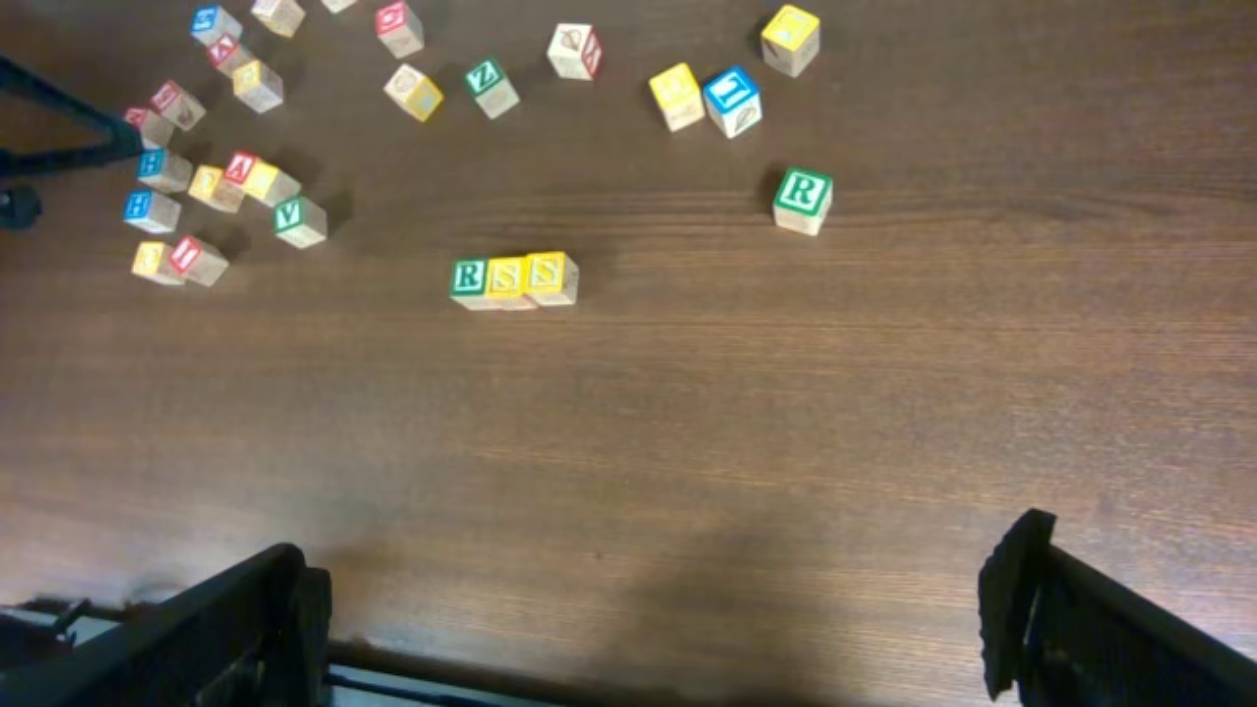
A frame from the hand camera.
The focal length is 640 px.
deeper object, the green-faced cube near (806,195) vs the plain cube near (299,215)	the plain cube
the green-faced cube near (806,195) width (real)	3.3 cm
